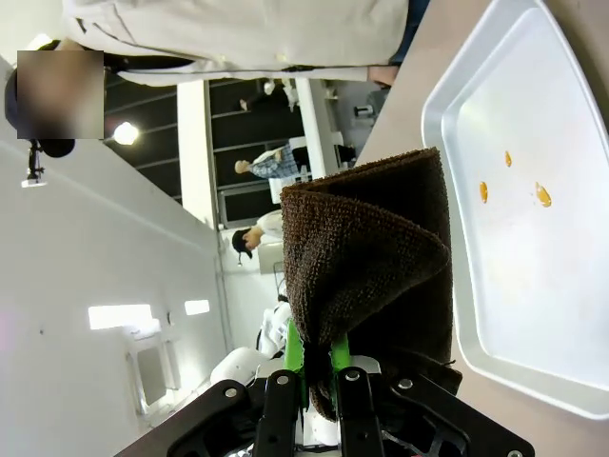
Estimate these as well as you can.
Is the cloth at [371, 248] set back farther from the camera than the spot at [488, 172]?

no

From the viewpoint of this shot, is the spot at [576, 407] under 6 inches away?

no

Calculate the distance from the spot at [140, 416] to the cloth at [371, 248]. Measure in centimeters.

Straight line: 301.9 centimeters.

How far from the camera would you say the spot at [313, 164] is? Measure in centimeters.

I'd estimate 217.7 centimeters.

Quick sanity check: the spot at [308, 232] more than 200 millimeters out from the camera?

no

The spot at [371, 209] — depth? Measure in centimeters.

I'd say 11.3 centimeters.

